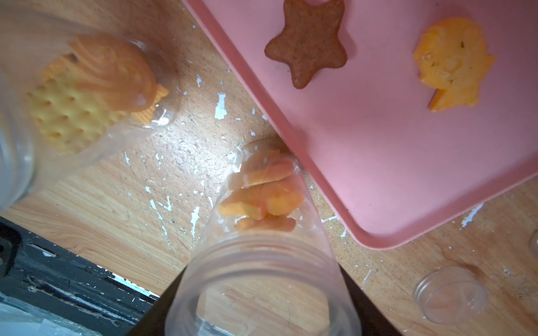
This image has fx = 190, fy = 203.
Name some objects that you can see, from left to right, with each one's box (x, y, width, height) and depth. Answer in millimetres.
- yellow square cracker: [27, 71, 102, 84]; 98 mm
- orange flower-shaped cookie: [63, 34, 94, 78]; 94 mm
- yellow square cracker: [133, 84, 36, 42]; 131 mm
- pink tray: [184, 0, 354, 249]; 164 mm
- brown star cookie: [265, 0, 82, 89]; 119 mm
- clear plastic lid: [414, 267, 74, 58]; 217 mm

